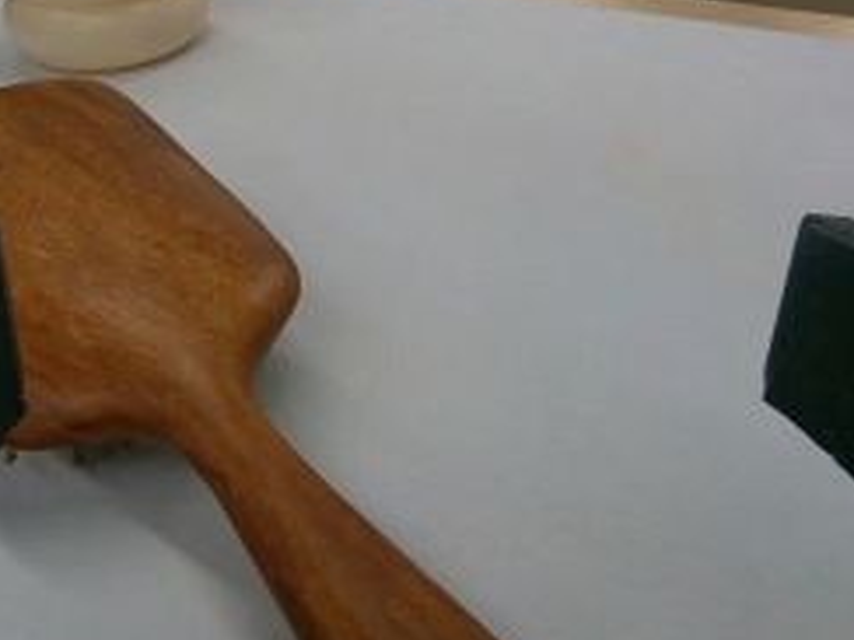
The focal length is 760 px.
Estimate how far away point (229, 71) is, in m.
0.366
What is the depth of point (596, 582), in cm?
15.1
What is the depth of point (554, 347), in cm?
20.4
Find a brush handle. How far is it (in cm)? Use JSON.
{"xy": [379, 620], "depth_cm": 12.5}
